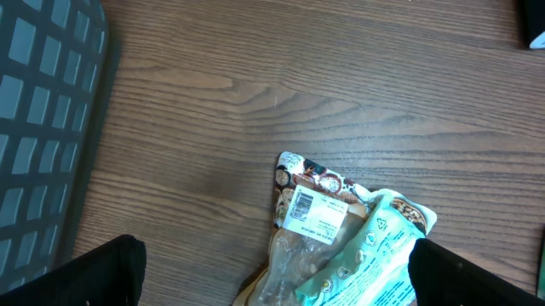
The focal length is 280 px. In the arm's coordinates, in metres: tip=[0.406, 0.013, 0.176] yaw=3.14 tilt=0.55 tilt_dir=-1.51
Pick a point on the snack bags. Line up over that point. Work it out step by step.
Snack bags: at (341, 246)
Going straight down, the gripper lands at: (279, 207)
Error right in the picture ≈ 0.054 m
Error up in the picture ≈ -0.033 m
Picture right, in the arm's axes = (cos(yaw), sin(yaw)) = (cos(3.14), sin(3.14)) = (-1.000, 0.002)
Picture up, in the arm's axes = (-sin(yaw), cos(yaw)) = (-0.002, -1.000)
Move = error right × picture right + error up × picture up = 0.054 × (-1.000, 0.002) + (-0.033) × (-0.002, -1.000) = (-0.054, 0.033) m
Target = tip + move = (0.406, 0.013) + (-0.054, 0.033) = (0.352, 0.046) m
Distance to move = √((-0.054)² + 0.033²) = 0.063 m
Lined up before moving (within 0.02 m)? 0.063 ≥ 0.02, so no
